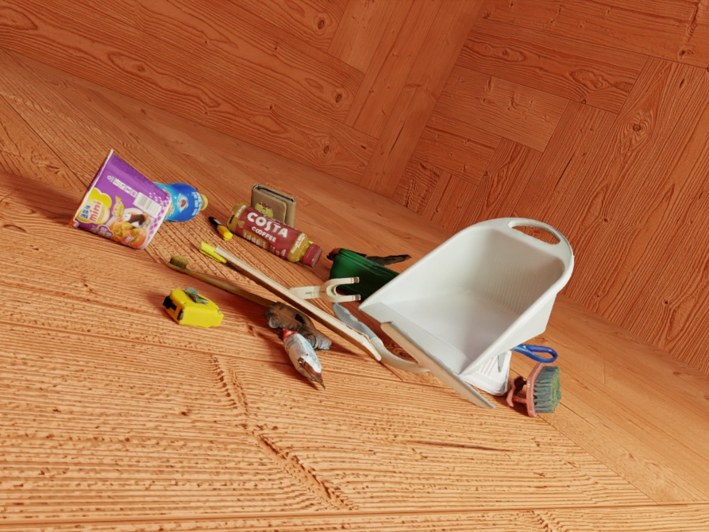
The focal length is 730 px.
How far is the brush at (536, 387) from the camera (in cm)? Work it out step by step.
Edges: (506, 396), (561, 395)
Actual size parallel to the image plane ≈ 8.1 cm
Size in pixels = √((561 − 506)² + (396 − 395)²) = 55 px
Distance from the camera = focal length × actual size / size in pixels = 730 × 8.1 / 55 = 107.5 cm
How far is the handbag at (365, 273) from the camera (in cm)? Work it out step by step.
Edges: (330, 253), (389, 281)
Actual size parallel to the image plane ≈ 11.6 cm
Size in pixels = √((389 − 330)² + (281 − 253)²) = 65 px
Distance from the camera = focal length × actual size / size in pixels = 730 × 11.6 / 65 = 130.3 cm
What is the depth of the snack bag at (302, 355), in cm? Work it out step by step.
Edges: (295, 331), (323, 388)
Actual size parallel to the image plane ≈ 7.0 cm
Size in pixels = √((323 − 295)² + (388 − 331)²) = 64 px
Distance from the camera = focal length × actual size / size in pixels = 730 × 7.0 / 64 = 79.8 cm
